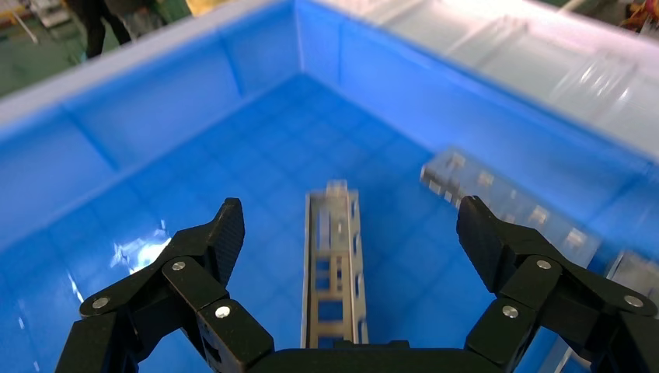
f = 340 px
How far is the point at (111, 311) to the point at (584, 133)?
Options: 7.0 centimetres | 23.4 centimetres | 12.8 centimetres

23.4 centimetres

How far is the point at (382, 176) to the point at (440, 308)?
Options: 7.3 centimetres | 10.3 centimetres

10.3 centimetres

How far is the point at (442, 323) to the point at (81, 267)?
Options: 23.9 centimetres | 41.4 centimetres

23.9 centimetres

What is the distance between the camera and the point at (321, 122)?
Options: 13.1 centimetres | 30.0 centimetres | 19.8 centimetres | 8.7 centimetres

30.0 centimetres

